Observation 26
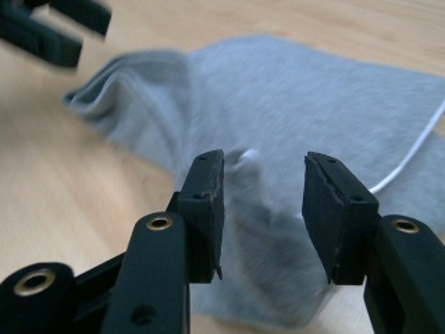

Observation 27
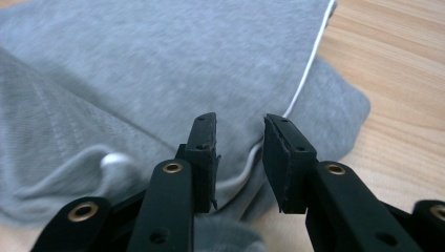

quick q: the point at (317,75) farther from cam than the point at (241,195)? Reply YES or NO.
YES
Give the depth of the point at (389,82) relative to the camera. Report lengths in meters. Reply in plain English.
I'd say 0.165m.
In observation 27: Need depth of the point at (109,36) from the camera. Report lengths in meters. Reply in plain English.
Close to 0.183m.
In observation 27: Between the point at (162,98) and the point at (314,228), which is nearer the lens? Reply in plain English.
Should be the point at (314,228).
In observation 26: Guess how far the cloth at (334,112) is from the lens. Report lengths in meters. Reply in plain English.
Roughly 0.185m.
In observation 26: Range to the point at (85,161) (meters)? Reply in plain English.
Depth: 0.240m.
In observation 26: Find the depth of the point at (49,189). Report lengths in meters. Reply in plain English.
That's 0.225m.
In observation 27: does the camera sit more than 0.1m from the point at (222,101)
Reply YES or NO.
YES
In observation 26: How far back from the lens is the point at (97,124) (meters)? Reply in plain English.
The point at (97,124) sits about 0.240m away.
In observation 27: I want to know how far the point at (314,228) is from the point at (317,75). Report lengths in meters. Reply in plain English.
Approximately 0.117m.
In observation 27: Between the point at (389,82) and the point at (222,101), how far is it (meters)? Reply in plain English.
They're about 0.124m apart.
